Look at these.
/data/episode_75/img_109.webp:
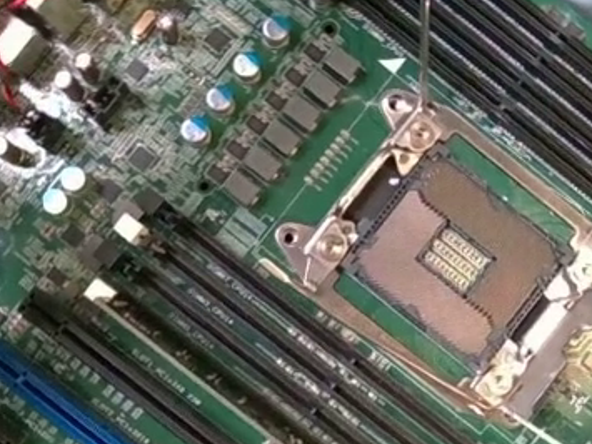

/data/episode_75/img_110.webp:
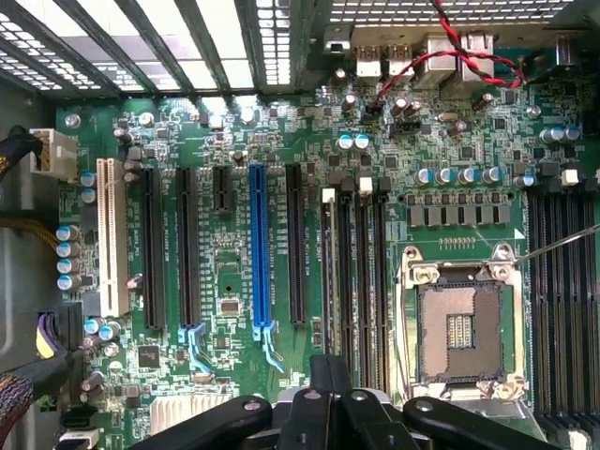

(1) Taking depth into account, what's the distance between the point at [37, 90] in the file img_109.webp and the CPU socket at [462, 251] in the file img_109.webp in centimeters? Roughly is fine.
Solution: About 15 cm apart.
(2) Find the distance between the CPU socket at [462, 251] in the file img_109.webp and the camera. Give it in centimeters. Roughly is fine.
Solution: It's roughly 22 cm from the lens.
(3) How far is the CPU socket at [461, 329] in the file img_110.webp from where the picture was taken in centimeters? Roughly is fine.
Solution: About 22 cm from the camera.
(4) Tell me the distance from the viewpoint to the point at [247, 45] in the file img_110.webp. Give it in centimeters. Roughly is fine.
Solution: It's about 16 cm away.
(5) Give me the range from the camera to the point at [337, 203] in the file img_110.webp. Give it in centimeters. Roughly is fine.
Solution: I'd say 21 cm.
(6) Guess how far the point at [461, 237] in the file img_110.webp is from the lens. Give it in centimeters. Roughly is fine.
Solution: Close to 22 cm.
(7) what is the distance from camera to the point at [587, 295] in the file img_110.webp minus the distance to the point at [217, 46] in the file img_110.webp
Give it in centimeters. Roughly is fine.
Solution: The point at [587, 295] in the file img_110.webp is farther by 5 cm.
